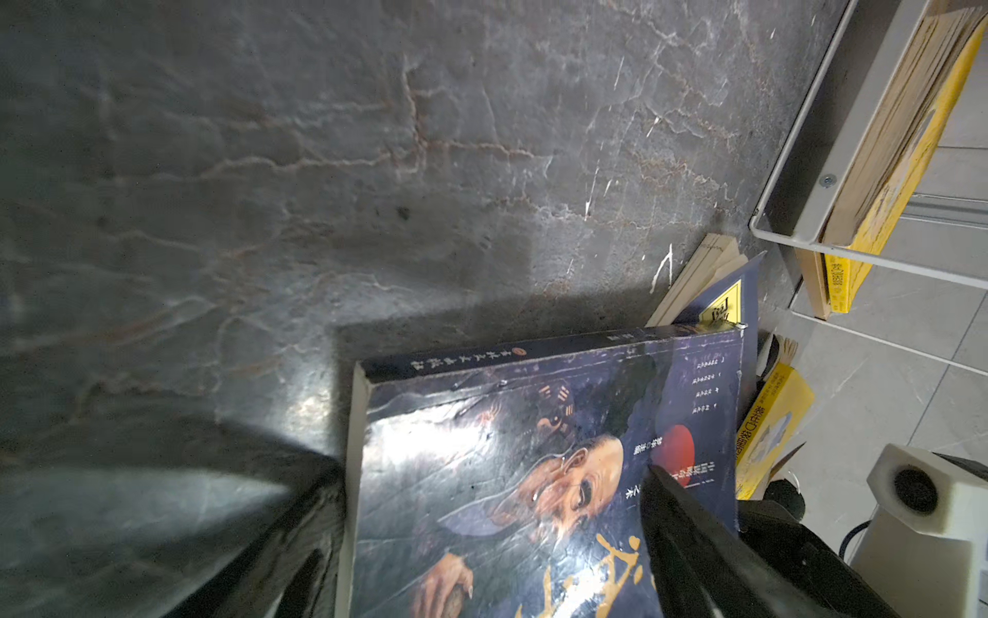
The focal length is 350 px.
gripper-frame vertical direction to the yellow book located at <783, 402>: down
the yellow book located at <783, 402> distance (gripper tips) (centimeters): 33.9
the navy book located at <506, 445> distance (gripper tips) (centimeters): 1.4
